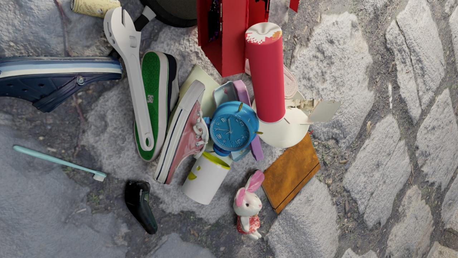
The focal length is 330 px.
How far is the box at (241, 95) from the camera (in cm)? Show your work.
Edge pixels: (236, 80), (256, 160)
Physical span across the view ≈ 21.2 cm
Span in the image = √((256 − 236)² + (160 − 80)²) = 82 px
Depth = focal length × physical span / span in the image = 330 × 21.2 / 82 = 85.3 cm
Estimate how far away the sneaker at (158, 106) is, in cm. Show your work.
Edge pixels: (161, 52), (148, 161)
Physical span across the view ≈ 23.8 cm
Span in the image = √((161 − 148)² + (161 − 52)²) = 110 px
Depth = focal length × physical span / span in the image = 330 × 23.8 / 110 = 71.4 cm
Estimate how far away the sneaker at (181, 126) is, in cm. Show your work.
Edge pixels: (200, 81), (167, 184)
Physical span across the view ≈ 23.6 cm
Span in the image = √((200 − 167)² + (184 − 81)²) = 108 px
Depth = focal length × physical span / span in the image = 330 × 23.6 / 108 = 72.1 cm
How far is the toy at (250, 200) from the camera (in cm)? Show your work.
Edge pixels: (256, 170), (252, 239)
Physical span across the view ≈ 19.6 cm
Span in the image = √((256 − 252)² + (239 − 170)²) = 69 px
Depth = focal length × physical span / span in the image = 330 × 19.6 / 69 = 93.7 cm
